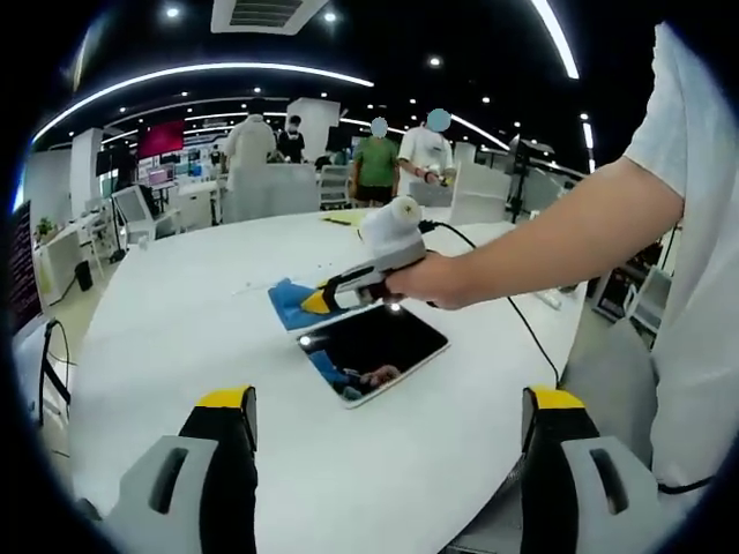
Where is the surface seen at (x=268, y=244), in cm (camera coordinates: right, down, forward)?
(-38.8, -13.2, 74.6)

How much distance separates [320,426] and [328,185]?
3.14 metres

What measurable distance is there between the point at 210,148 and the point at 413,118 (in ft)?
16.91

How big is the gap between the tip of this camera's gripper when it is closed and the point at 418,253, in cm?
17.9

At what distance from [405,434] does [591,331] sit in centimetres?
242.2

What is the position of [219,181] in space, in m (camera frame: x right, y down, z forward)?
(-1.833, -1.133, 2.102)

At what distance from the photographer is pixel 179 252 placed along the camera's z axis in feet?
2.04

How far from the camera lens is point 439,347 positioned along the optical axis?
415 millimetres

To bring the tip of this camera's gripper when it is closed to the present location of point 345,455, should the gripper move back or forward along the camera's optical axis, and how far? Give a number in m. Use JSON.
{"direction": "forward", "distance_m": 0.107}

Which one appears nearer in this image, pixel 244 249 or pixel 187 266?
pixel 187 266

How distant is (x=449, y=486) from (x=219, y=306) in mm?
510

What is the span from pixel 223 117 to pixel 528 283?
7093 millimetres

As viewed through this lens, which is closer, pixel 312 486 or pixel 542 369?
pixel 312 486

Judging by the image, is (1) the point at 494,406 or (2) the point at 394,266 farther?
(1) the point at 494,406

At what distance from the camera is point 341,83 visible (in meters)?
3.84

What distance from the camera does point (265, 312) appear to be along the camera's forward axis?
1.443ft

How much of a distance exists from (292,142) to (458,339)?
4.20 metres

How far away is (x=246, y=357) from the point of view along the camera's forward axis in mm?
333

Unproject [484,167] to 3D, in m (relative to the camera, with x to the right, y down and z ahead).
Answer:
(0.593, -0.689, 1.258)

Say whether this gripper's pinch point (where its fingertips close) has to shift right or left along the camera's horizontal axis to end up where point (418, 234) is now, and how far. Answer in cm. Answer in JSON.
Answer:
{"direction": "right", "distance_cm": 4.1}

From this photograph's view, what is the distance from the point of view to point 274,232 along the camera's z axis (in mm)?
853

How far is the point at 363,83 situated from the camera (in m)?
3.49

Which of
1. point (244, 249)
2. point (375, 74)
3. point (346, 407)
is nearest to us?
point (346, 407)

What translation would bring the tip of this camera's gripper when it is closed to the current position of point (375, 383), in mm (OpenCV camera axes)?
(-10, 93, 208)

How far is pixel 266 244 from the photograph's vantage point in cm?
74.4

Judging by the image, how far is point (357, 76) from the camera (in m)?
3.40

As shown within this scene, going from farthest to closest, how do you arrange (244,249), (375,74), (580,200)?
(375,74) → (244,249) → (580,200)
